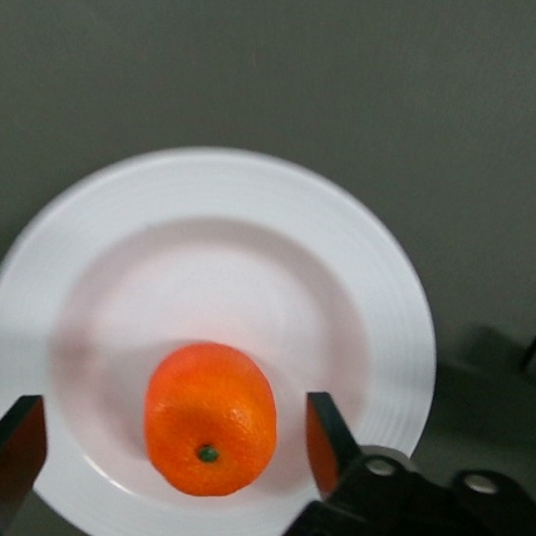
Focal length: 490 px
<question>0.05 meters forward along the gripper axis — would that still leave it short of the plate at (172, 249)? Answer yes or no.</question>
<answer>Yes.</answer>
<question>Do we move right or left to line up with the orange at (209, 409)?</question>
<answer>right</answer>
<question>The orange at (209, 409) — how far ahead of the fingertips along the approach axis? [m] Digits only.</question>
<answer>0.043</answer>
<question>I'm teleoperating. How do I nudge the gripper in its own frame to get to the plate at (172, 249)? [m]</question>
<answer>left by 0.008, up by 0.053, forward by 0.082</answer>
